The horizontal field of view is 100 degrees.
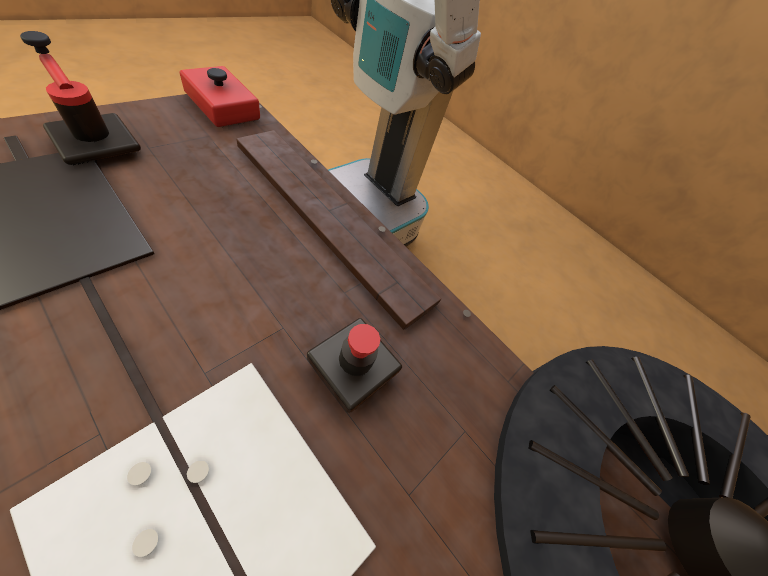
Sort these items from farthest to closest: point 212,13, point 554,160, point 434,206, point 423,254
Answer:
point 212,13 → point 554,160 → point 434,206 → point 423,254

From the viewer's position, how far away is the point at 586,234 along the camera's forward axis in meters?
2.273

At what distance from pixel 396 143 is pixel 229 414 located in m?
1.289

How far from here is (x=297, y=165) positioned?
749mm

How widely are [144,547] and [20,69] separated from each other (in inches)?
115.27

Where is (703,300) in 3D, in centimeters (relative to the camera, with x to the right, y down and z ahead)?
(203.0, 7.9, 203.7)

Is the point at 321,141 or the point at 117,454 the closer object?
the point at 117,454

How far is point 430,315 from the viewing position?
62.1 cm

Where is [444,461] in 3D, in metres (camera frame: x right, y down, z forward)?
(0.090, 0.259, 0.478)

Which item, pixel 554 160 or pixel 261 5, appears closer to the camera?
pixel 554 160

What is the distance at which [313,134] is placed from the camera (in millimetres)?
2209

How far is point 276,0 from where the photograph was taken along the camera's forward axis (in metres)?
3.094

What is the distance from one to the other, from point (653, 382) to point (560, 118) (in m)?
2.152

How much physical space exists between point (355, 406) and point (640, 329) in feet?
6.792

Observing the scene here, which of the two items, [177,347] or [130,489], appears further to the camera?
[177,347]

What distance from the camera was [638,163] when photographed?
196.5cm

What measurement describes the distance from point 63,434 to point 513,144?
110.39 inches

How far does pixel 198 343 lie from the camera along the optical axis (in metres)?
0.494

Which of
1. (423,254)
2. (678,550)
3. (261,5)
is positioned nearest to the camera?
(678,550)

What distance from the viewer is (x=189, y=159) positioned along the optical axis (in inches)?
28.01

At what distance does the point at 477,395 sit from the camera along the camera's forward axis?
55.0cm

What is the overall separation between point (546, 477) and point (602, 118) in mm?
2320

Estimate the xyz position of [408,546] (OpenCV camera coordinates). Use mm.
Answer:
(31, 332, 411)
